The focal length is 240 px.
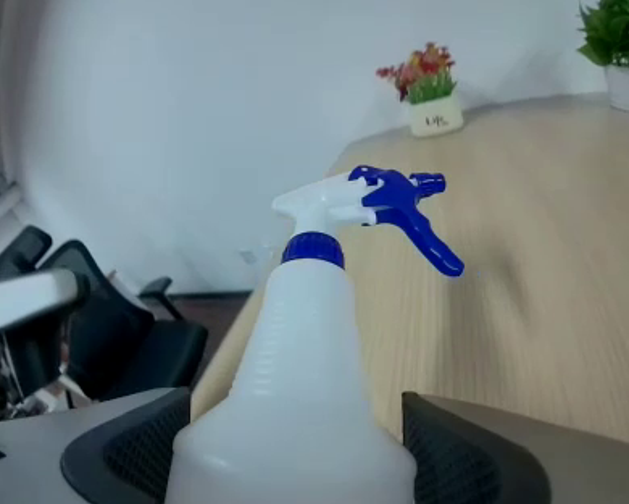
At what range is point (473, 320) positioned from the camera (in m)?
0.192

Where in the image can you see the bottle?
(297,472)

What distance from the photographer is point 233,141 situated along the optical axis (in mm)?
1072

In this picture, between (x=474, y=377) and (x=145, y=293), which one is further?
(x=145, y=293)

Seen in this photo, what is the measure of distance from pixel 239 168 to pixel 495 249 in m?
1.148

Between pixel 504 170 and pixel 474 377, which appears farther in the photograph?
pixel 504 170

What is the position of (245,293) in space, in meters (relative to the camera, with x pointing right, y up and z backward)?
(-0.528, -0.316, -1.812)

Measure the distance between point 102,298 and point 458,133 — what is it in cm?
161.7

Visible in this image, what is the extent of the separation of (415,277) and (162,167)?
157.3 cm

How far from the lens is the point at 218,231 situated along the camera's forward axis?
4.777ft

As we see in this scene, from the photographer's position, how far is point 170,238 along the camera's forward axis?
1671mm

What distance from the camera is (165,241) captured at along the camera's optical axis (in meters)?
1.717

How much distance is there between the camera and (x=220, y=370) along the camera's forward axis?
0.266m

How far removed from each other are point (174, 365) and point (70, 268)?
81.8cm

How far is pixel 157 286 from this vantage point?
959 millimetres

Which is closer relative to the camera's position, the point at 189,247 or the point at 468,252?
the point at 468,252

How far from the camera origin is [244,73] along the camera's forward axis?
0.867 meters

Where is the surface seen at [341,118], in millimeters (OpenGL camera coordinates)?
(105, 501, -870)
